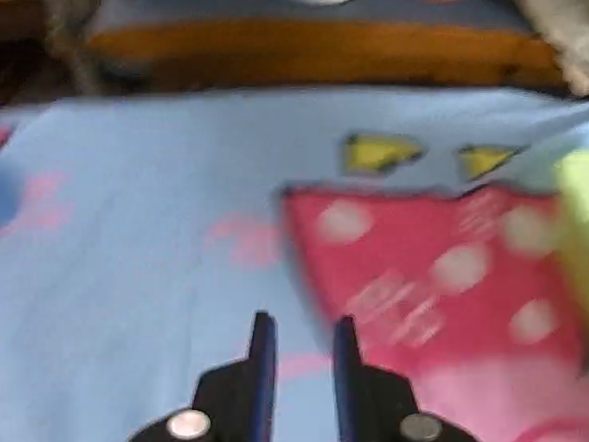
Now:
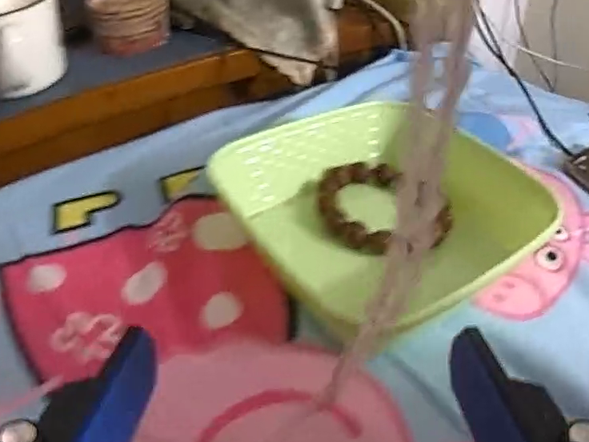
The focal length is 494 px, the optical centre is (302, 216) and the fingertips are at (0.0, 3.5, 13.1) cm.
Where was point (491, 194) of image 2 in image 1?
out of view
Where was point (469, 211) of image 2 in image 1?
out of view
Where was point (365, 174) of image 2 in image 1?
out of view
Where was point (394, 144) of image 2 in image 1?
out of view
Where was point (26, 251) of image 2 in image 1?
[313, 180]
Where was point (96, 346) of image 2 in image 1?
[408, 324]
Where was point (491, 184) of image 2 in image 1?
out of view
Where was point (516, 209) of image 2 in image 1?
out of view
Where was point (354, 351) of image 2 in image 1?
out of view
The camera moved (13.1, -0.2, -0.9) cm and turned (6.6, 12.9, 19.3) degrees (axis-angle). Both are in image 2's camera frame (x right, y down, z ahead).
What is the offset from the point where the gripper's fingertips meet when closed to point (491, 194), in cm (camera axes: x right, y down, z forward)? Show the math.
Match in image 1: out of view, so can't triangulate
Depth by eye ~ 31.3 cm
Right of the camera ~ 12.7 cm
Down from the camera ~ -1.5 cm
Offset = (right, down, depth) - fingertips = (12.7, -1.5, 31.3) - (0.0, 3.5, 13.1) = (12.7, -5.0, 18.2) cm
Between the fingers? no
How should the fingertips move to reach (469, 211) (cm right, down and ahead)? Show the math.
Match in image 1: out of view, so can't triangulate
Depth by eye ~ 32.5 cm
Right of the camera ~ 11.4 cm
Down from the camera ~ -0.4 cm
Offset = (right, down, depth) - fingertips = (11.4, -0.4, 32.5) - (0.0, 3.5, 13.1) = (11.4, -3.9, 19.4) cm
Between the fingers? no
